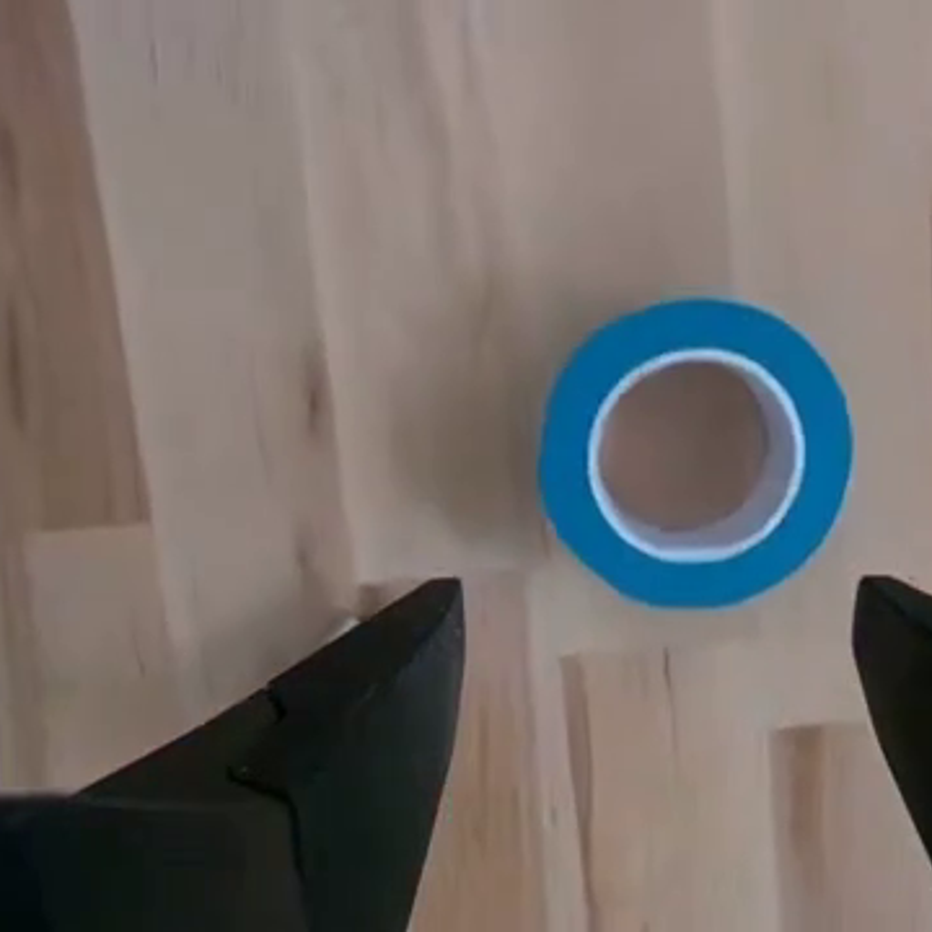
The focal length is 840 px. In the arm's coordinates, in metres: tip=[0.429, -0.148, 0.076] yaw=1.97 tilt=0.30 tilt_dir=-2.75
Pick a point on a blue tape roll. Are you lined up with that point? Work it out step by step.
Blue tape roll: pixel (700, 451)
Where the gripper would land: (647, 542)
Offset right in the image ~ 0.014 m
Offset up in the image ~ 0.017 m
Image right, in the arm's axes = (cos(yaw), sin(yaw)) = (cos(1.97), sin(1.97)) = (-0.389, 0.921)
Image up, in the arm's axes = (-sin(yaw), cos(yaw)) = (-0.921, -0.389)
Move = offset right * image right + offset up * image up = 0.014 * (-0.389, 0.921) + 0.017 * (-0.921, -0.389) = (-0.021, 0.006) m
New position = tip + move = (0.429, -0.148) + (-0.021, 0.006) = (0.408, -0.142) m
Length of the move = sqrt((-0.021)**2 + 0.006**2) = 0.022 m
Lined up (within 0.02 m)? 0.022 >= 0.02, so no
